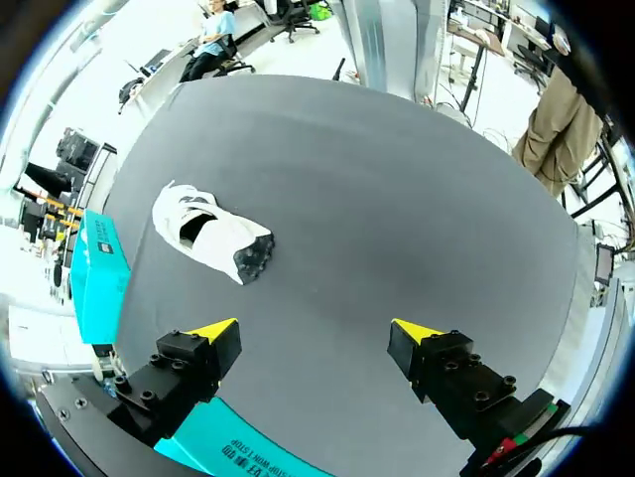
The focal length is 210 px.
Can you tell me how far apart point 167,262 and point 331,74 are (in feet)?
6.147

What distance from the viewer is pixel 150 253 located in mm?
384

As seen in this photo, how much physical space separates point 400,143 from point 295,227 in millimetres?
216

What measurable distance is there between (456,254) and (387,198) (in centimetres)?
12.8

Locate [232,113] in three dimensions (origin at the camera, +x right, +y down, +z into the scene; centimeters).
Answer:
(-20.2, -31.5, 41.0)

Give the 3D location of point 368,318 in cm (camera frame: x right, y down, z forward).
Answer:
(6.8, 9.6, 25.2)

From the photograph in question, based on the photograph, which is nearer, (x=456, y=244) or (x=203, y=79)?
(x=456, y=244)

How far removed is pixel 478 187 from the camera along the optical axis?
0.813ft

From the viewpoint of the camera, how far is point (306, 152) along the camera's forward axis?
1.076ft

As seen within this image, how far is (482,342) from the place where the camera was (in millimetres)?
200

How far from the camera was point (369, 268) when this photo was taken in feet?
0.873

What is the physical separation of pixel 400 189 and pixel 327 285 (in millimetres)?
171

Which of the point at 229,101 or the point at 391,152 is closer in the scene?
the point at 391,152

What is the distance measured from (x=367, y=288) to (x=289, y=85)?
461 mm

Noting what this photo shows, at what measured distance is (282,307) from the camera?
28.2 cm

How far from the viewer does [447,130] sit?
0.277 m

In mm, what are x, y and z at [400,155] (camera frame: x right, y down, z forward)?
(132, -137, 288)

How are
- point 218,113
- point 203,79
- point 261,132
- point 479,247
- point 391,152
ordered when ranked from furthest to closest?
1. point 203,79
2. point 218,113
3. point 261,132
4. point 391,152
5. point 479,247

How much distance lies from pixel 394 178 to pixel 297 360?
29.5cm

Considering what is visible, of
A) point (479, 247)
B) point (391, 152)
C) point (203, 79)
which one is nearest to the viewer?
point (479, 247)

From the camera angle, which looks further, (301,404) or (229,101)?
(229,101)

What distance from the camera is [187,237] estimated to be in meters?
0.288

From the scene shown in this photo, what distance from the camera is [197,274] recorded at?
0.331 m
